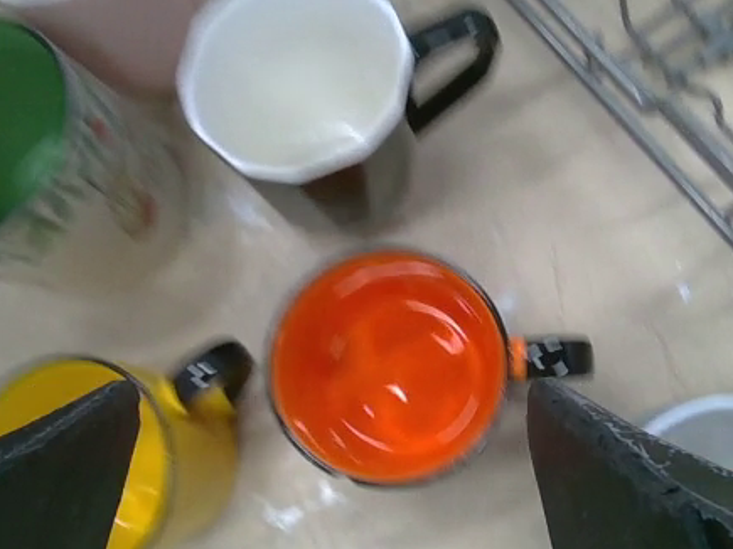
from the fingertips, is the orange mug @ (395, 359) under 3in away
no

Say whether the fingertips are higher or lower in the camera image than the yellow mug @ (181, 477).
higher

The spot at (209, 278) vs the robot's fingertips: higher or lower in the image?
higher

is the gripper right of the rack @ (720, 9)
no

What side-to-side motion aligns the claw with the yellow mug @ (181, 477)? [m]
left: 0.062m

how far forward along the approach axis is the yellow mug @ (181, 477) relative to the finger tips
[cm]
about 3.2cm

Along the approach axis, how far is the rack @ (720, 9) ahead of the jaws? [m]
about 0.246m

